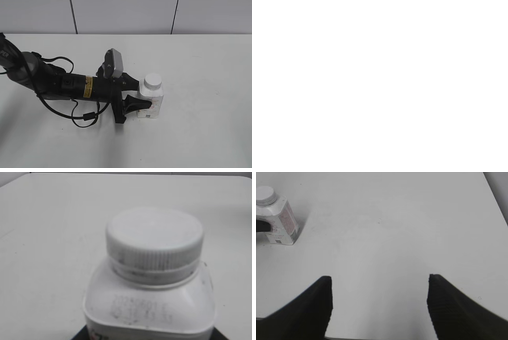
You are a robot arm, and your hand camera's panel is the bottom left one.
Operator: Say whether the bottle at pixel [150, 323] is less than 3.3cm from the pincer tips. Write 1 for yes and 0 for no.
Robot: 0
